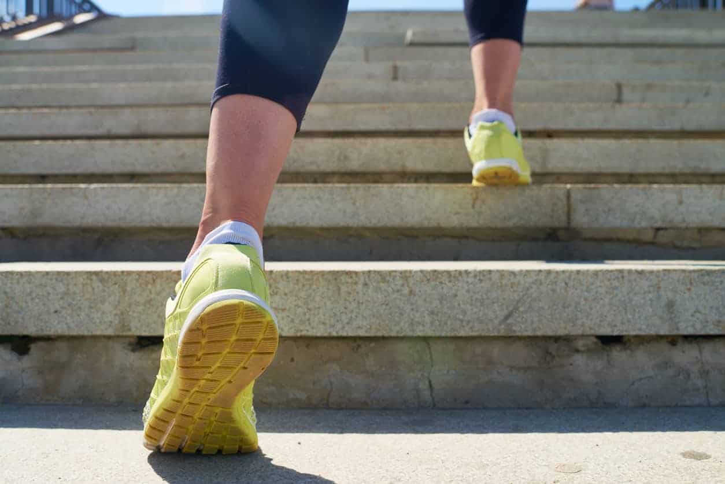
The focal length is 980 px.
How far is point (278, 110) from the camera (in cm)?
88.7
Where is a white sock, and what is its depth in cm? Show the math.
Pixel: (224, 238)
Edges: (183, 262), (256, 231)
Size in pixels = √((256 - 183)² + (262 - 231)²) = 79 px
True size ≈ 7.0 cm
Distance = focal length · true size / size in pixels = 980 · 7.0 / 79 = 86.8 cm
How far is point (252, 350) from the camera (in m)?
0.844
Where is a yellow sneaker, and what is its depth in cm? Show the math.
Pixel: (213, 355)
Edges: (191, 451), (239, 245)
Size in pixels = √((239 - 191)² + (451 - 245)²) = 212 px
True size ≈ 18.5 cm
Distance = focal length · true size / size in pixels = 980 · 18.5 / 212 = 85.5 cm
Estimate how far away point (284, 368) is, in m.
1.172
